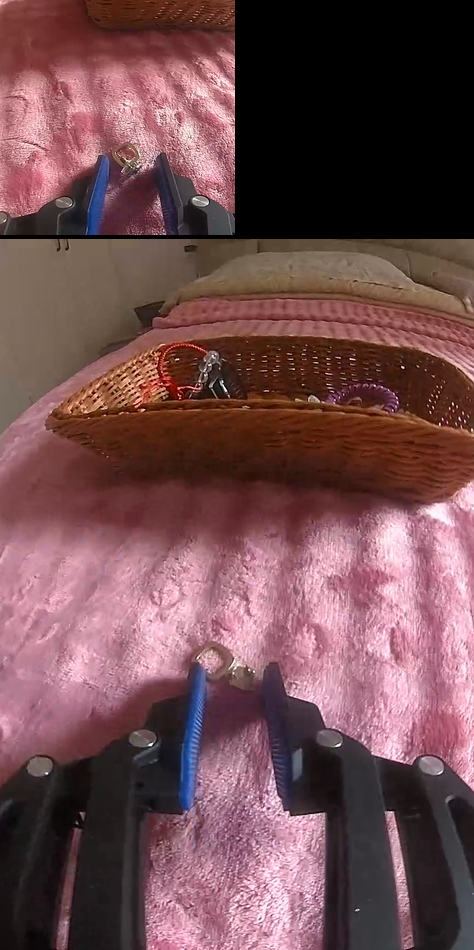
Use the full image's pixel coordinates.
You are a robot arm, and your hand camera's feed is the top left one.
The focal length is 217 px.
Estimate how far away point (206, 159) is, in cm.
13.1
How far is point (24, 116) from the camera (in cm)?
13.4
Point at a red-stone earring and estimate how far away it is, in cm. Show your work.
Position in the image: (127, 157)
Edge pixels: (118, 164), (139, 154)
Size in the image = √((139 − 118)² + (164 − 154)²) = 23 px
Actual size ≈ 1.4 cm
Distance = focal length × actual size ÷ size in the image = 217 × 1.4 ÷ 23 = 13.2 cm
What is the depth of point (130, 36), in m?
0.22
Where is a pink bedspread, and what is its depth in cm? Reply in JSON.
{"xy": [28, 93], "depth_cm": 14.8}
